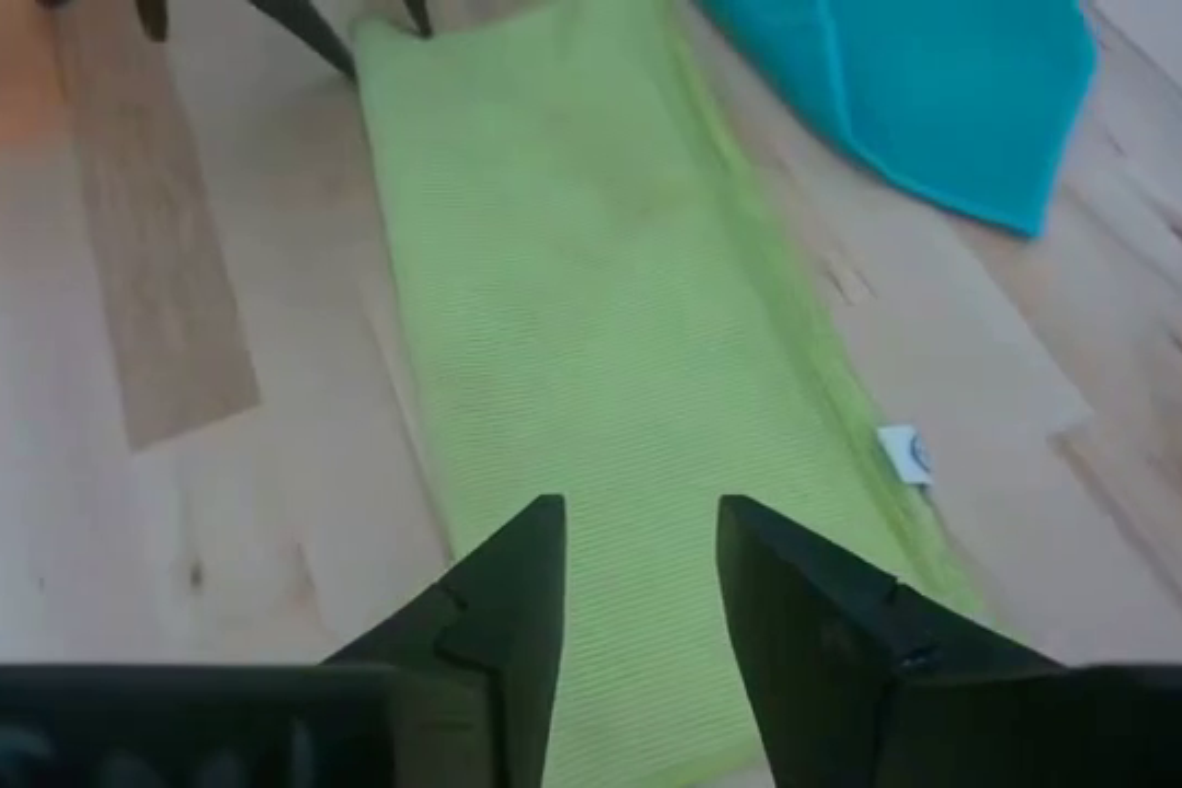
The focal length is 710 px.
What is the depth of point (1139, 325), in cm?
25.5
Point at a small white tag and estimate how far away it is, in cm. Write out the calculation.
Pixel: (900, 438)
Opposite edges: (893, 426), (922, 485)
Span in pixels = sqrt((922 - 893)^2 + (485 - 426)^2) = 66 px
True span: about 2.1 cm
Depth = focal length * true span / span in pixels = 710 * 2.1 / 66 = 22.6 cm
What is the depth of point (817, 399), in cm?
24.4
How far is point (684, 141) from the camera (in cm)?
29.0
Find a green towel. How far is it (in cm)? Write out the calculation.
Pixel: (638, 386)
Opposite edges: (427, 445), (811, 291)
Span in pixels = sqrt((811 - 427)^2 + (445 - 291)^2) = 414 px
True span: about 14.9 cm
Depth = focal length * true span / span in pixels = 710 * 14.9 / 414 = 25.6 cm
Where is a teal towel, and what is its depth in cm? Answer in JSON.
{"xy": [937, 86], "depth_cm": 29.6}
